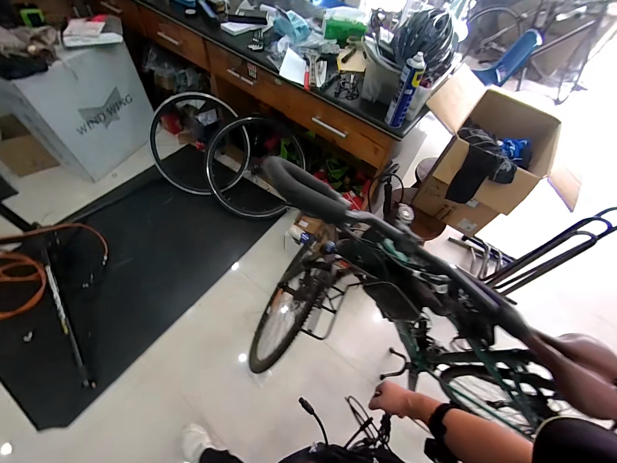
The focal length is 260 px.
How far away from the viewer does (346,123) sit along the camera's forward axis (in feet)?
3.833

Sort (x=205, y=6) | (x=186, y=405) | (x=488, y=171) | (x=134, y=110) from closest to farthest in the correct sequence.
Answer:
1. (x=488, y=171)
2. (x=186, y=405)
3. (x=205, y=6)
4. (x=134, y=110)

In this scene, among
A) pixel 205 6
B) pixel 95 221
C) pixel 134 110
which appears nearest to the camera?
pixel 205 6

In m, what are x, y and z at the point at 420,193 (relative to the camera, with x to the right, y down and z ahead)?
(0.598, -0.202, 1.397)

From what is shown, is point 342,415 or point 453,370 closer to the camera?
point 453,370

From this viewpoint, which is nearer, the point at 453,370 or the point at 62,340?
the point at 453,370

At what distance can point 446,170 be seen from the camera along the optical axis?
1.120 meters

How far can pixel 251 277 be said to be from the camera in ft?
5.074

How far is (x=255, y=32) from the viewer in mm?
1321

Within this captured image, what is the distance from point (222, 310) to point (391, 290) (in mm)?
997

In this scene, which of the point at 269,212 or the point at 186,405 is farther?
the point at 269,212

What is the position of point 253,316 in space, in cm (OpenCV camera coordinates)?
(-29.3, 45.3, 140.6)

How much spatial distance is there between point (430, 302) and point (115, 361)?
1.480m

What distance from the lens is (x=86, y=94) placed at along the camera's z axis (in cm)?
160.5

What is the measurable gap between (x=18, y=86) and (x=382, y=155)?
1.826 metres

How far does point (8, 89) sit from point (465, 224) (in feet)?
7.882

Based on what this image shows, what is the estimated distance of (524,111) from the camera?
1.276 m

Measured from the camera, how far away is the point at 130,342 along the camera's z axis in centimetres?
136.4

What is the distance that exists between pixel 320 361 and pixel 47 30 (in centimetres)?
220.2

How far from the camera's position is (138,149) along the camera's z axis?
82.16 inches

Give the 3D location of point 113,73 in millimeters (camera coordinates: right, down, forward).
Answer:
(-1272, -1033, 1715)

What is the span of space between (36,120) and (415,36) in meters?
1.984

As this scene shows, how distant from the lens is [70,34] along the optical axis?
1.515 m
